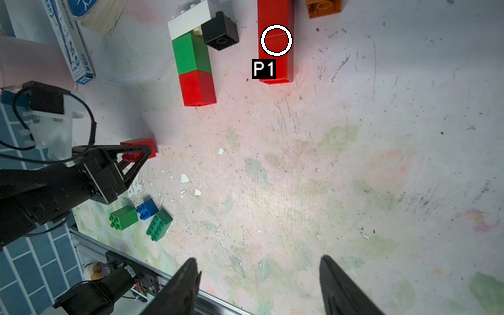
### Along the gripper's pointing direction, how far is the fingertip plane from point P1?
Approximately 156 millimeters

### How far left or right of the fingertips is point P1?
Right: 20 millimeters

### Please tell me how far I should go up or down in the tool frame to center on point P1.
Up: 111 millimeters

